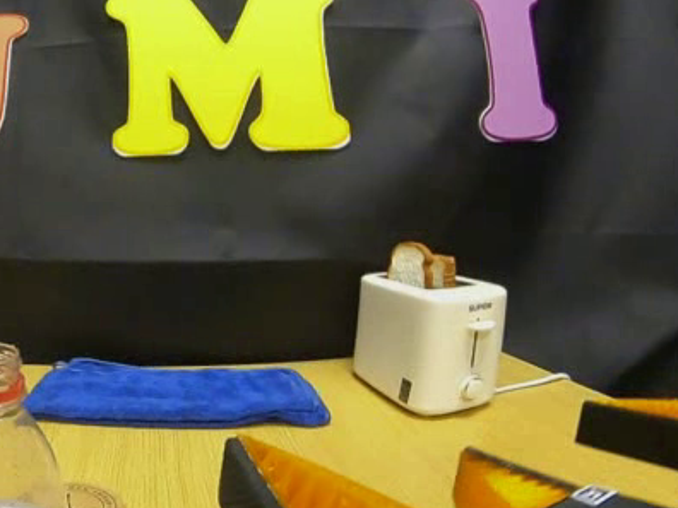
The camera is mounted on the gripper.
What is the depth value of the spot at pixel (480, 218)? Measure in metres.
0.784

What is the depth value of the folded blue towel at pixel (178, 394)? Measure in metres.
0.558

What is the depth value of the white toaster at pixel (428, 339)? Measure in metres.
0.562

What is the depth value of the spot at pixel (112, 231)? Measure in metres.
0.659

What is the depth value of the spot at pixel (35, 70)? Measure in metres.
0.646

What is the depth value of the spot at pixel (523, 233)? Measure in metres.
0.804

